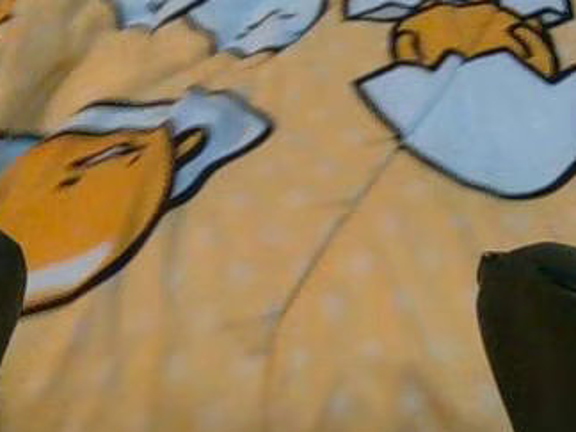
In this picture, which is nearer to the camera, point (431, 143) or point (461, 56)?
point (431, 143)

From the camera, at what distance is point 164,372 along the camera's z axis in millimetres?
304

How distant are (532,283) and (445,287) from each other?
0.241m

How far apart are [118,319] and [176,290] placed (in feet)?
0.095

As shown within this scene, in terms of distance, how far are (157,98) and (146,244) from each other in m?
0.112

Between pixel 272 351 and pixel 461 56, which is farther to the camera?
pixel 461 56

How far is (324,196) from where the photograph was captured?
1.187 ft

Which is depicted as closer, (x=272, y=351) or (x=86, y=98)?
(x=272, y=351)

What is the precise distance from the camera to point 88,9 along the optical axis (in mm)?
471

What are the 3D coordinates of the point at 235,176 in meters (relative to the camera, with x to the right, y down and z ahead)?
(-0.027, -0.020, 0.368)

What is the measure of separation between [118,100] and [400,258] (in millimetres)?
185

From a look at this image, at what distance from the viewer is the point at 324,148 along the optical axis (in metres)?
0.385

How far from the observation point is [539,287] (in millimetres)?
91

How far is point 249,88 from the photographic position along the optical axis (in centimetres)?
42.1

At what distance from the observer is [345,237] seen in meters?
0.345

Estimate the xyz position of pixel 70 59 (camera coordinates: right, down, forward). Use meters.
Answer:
(-0.135, -0.097, 0.436)

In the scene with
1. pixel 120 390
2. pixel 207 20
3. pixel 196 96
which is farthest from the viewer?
pixel 207 20

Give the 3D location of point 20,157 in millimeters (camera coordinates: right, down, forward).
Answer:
(-144, -31, 376)

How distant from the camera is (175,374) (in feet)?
0.996

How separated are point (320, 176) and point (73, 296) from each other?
0.447 feet

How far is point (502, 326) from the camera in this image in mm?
100

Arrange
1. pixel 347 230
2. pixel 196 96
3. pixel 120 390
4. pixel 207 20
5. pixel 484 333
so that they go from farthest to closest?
pixel 207 20 → pixel 196 96 → pixel 347 230 → pixel 120 390 → pixel 484 333
